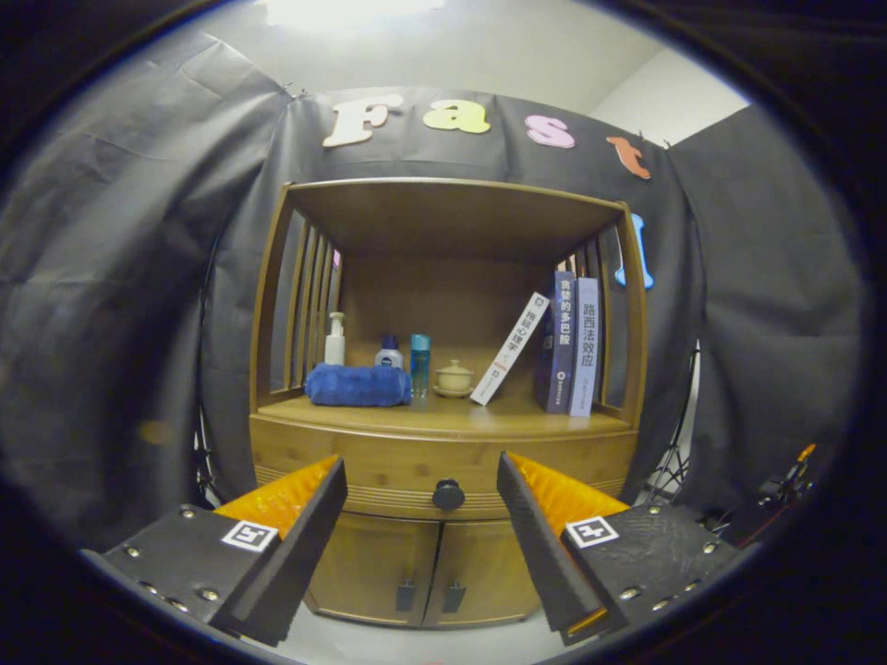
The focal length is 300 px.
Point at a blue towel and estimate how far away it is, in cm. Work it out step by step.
Position in the image: (338, 386)
Edge pixels: (305, 383), (410, 387)
Apparent size = sqrt((410 - 305)**2 + (387 - 383)**2) = 105 px
Physical size ~ 17.0 cm
Distance from the camera = focal length * physical size / apparent size = 300 * 17.0 / 105 = 48.6 cm
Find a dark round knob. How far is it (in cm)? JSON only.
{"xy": [449, 495], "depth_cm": 30.0}
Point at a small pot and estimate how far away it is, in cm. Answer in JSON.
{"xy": [453, 377], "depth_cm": 60.3}
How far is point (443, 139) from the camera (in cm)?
75.4
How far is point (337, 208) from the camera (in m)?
0.45
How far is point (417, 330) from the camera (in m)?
0.72
